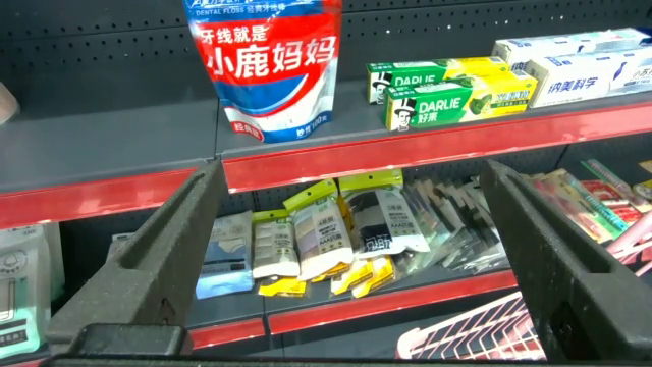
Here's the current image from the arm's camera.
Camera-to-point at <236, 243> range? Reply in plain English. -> It's about 74.5 cm away.
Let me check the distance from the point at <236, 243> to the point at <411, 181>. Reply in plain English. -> I'd say 53.8 cm.
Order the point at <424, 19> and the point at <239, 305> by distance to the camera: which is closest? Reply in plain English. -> That's the point at <424, 19>.
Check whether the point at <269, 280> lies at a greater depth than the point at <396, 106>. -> yep
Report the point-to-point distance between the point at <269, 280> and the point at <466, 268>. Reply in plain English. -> Roughly 64.5 cm in a straight line.
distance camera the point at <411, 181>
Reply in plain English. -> Around 100.0 cm.
